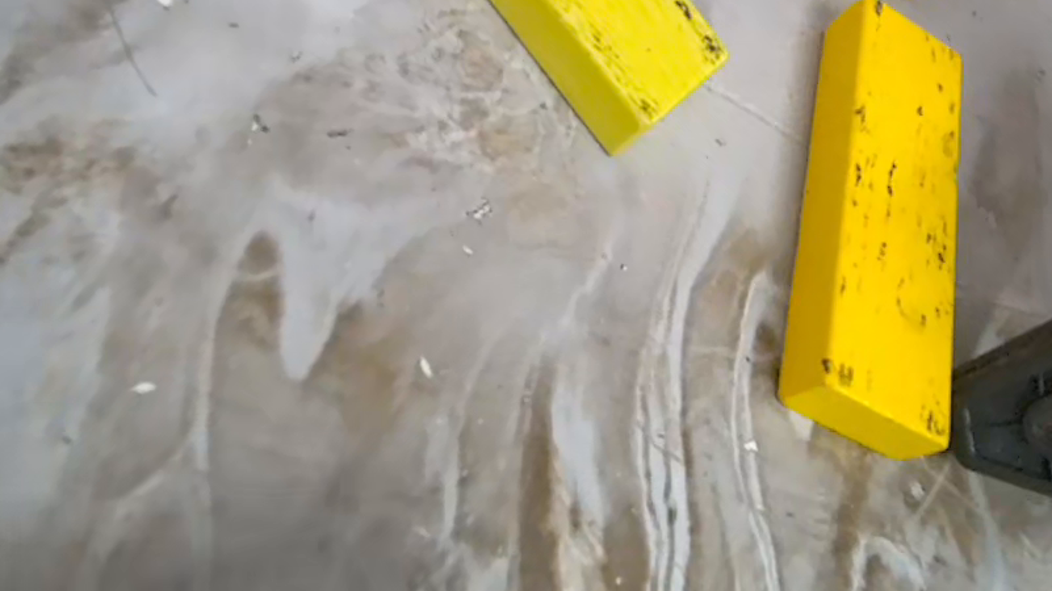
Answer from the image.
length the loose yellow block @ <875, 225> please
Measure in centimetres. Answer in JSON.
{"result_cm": 9.1}
